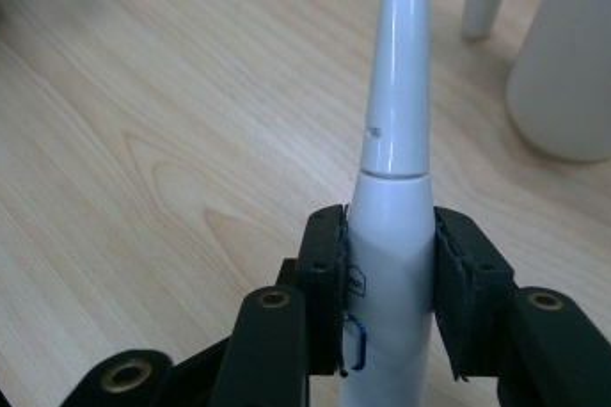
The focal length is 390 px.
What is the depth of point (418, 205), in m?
0.088
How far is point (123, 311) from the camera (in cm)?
19.0
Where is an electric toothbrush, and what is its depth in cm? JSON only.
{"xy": [388, 258], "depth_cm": 8.8}
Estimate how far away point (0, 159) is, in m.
0.223
